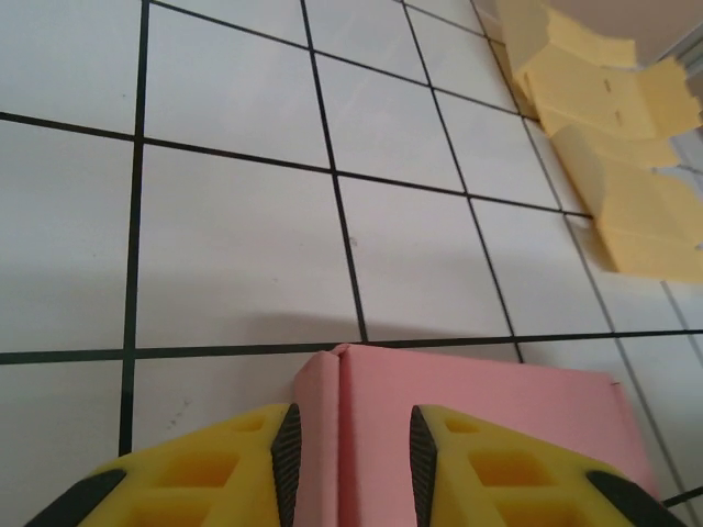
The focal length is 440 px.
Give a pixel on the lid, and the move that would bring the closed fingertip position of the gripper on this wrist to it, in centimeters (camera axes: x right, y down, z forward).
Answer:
(472, 396), offset (4.5, 1.5, 7.1)

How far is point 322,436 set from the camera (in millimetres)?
135

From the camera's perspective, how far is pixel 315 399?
0.474 feet

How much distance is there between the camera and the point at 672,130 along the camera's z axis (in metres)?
0.472

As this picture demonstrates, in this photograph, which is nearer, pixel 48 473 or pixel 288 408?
pixel 288 408

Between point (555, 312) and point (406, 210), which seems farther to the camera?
point (555, 312)

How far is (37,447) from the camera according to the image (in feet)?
0.438

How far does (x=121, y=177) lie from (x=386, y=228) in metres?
0.133

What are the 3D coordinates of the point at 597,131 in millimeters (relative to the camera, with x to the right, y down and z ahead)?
(251, -137, 436)

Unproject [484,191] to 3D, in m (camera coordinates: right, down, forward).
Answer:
(0.095, -0.052, 0.303)

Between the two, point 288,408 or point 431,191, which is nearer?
point 288,408

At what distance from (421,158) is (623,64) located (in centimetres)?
38.9

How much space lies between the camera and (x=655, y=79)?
1.613 feet

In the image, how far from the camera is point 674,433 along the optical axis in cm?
28.0

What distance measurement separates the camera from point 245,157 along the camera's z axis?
221mm

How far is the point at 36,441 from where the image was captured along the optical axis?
134mm

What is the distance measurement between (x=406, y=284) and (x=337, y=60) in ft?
0.542

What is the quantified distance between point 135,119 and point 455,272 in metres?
0.185
